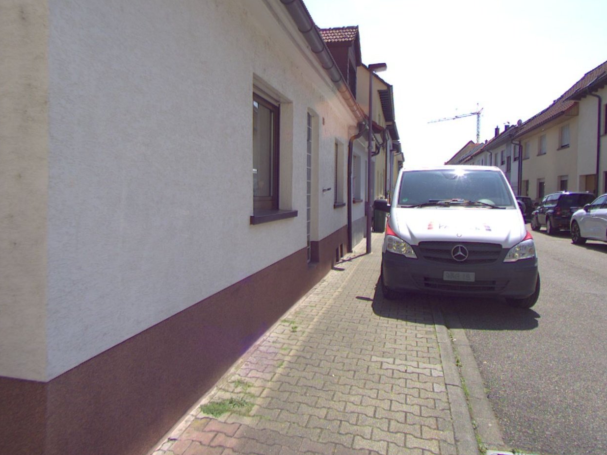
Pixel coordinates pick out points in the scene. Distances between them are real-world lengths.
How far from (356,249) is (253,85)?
26.1 ft

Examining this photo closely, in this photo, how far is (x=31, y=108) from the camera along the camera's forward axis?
1894 millimetres

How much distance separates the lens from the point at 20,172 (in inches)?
76.0

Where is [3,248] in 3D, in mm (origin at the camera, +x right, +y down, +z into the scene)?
(-1251, 88, 1945)

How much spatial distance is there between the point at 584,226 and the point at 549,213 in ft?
14.7

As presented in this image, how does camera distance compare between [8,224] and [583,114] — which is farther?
[583,114]

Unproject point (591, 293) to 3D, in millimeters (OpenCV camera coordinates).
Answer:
(4067, 891, 7345)

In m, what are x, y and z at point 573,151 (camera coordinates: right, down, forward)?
(14.24, -3.89, 26.87)

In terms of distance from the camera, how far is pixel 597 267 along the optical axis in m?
9.94

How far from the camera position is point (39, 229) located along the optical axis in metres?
1.93

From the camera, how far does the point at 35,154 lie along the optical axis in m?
1.90

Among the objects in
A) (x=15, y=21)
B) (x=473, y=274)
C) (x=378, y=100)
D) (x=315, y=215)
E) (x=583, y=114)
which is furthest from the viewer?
(x=583, y=114)

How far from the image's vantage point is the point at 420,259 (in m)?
6.13

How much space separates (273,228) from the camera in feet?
17.1

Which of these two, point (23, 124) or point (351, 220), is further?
point (351, 220)

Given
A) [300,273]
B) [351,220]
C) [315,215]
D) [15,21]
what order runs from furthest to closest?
[351,220] > [315,215] > [300,273] > [15,21]

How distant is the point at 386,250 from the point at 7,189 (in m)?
5.71

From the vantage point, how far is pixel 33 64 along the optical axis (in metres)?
1.87

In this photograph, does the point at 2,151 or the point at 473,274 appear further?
the point at 473,274

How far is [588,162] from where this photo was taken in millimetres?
24794

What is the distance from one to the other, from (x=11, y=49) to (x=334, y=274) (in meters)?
7.17

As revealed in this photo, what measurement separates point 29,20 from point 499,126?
72964mm

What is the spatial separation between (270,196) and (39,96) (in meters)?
4.12
